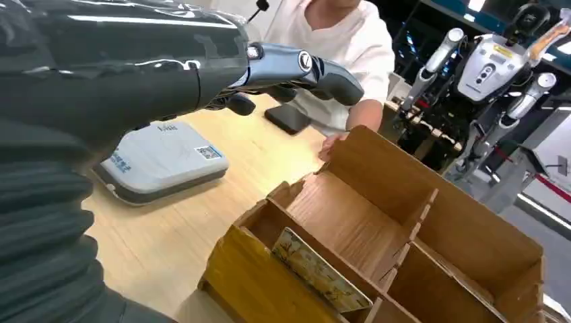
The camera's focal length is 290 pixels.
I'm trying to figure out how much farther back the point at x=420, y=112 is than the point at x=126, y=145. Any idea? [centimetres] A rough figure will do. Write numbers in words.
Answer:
one hundred ninety-four centimetres
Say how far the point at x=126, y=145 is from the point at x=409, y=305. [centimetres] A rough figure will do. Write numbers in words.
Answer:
twenty-seven centimetres
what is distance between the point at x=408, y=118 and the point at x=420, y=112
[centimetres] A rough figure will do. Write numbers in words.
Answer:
ten centimetres
